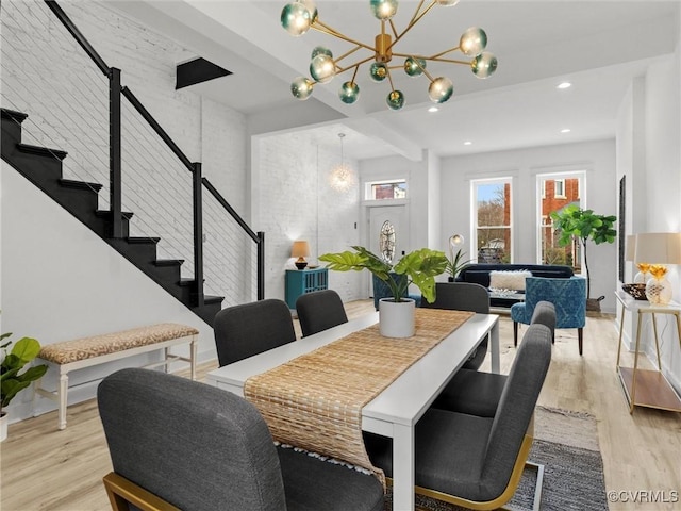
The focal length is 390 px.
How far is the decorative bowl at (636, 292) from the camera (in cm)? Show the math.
Edge pixels: (621, 288), (645, 288)
Real span ≈ 19.3 cm
Span in the image = 645 − 621 = 24 px
Depth = focal length × real span / span in the image = 390 × 19.3 / 24 = 313.6 cm
